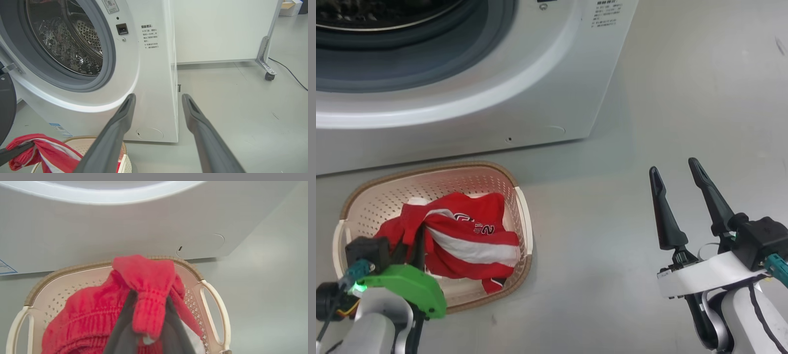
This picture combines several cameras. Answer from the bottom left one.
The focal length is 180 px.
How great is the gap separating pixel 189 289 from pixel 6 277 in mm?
409

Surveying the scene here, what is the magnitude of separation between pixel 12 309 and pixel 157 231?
34.9cm

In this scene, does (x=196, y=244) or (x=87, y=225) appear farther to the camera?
(x=196, y=244)

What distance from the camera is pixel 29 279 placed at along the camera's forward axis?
1.323 ft

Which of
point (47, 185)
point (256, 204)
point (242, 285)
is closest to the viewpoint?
point (47, 185)

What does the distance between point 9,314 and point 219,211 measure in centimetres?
46.8

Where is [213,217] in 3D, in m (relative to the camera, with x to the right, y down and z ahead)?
(0.110, -0.092, 0.330)

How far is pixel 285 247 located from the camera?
1.853ft

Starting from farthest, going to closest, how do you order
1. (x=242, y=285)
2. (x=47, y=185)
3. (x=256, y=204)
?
(x=242, y=285), (x=256, y=204), (x=47, y=185)

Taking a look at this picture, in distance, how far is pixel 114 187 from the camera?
244 millimetres

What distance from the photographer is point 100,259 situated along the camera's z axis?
1.273 ft

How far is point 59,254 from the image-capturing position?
34.0 centimetres

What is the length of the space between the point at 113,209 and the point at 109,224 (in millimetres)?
36

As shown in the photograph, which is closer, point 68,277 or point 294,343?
point 68,277

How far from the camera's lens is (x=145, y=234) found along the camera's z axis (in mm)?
337

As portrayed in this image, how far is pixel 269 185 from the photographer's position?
0.923 feet

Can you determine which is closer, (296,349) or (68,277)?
(68,277)

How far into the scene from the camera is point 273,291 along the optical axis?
1.591ft

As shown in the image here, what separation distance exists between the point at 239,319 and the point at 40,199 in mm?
459

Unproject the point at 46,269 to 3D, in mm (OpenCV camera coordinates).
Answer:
(-235, 5, 384)

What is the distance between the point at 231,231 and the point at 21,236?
15.80 inches

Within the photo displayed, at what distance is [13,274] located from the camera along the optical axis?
15.85 inches

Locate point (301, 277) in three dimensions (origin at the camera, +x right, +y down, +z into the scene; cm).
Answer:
(41.9, 2.8, 52.1)
